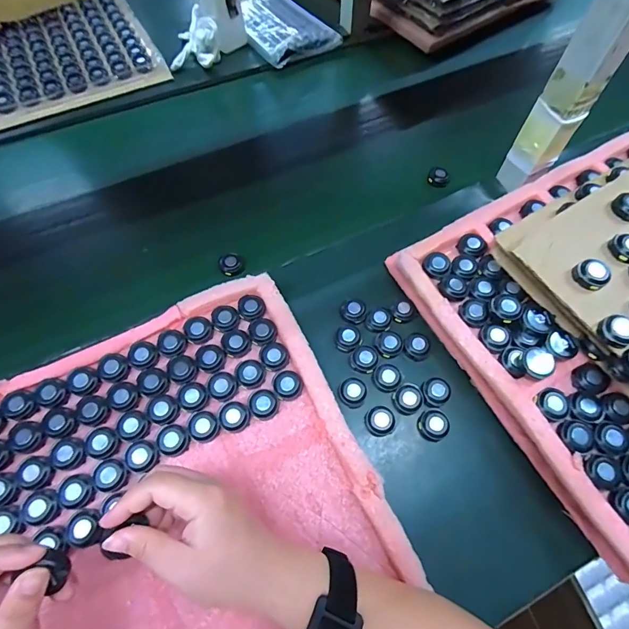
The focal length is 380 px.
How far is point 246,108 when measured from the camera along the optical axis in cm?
69.2

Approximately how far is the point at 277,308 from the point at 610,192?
39.1 cm

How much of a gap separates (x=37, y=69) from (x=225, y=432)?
73.4 centimetres

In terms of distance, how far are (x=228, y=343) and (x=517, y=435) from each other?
30.9 centimetres

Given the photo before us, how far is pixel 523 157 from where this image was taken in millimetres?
473

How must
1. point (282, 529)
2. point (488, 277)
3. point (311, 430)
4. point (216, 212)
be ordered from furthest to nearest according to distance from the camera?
point (216, 212)
point (488, 277)
point (311, 430)
point (282, 529)

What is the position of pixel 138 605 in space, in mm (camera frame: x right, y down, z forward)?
(-147, 244, 317)

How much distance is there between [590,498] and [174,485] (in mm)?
341

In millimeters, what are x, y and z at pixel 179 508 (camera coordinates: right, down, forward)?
(-91, 131, 256)

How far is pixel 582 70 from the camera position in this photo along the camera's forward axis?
14.58 inches

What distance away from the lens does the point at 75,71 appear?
0.658 m

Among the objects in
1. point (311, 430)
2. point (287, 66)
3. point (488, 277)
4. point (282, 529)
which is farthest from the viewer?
point (287, 66)

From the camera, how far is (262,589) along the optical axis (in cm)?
25.2

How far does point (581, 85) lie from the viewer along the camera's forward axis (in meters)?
0.378

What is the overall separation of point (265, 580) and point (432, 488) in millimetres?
212

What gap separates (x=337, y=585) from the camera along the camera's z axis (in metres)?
0.269

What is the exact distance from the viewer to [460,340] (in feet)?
1.236

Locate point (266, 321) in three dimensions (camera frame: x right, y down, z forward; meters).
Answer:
(-0.053, 0.008, 0.418)

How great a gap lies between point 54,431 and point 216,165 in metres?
0.412

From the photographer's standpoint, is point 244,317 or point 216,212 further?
point 216,212

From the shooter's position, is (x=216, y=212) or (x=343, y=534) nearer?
(x=343, y=534)

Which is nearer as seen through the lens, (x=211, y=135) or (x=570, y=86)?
(x=570, y=86)

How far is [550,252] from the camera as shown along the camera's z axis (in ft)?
1.258
